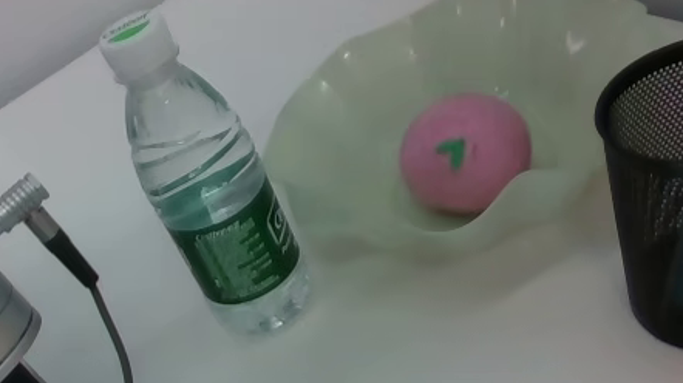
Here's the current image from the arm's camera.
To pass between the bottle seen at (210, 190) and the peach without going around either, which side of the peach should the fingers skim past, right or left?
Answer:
left
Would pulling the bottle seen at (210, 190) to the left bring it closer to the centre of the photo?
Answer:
no
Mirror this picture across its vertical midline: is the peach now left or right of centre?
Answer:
left
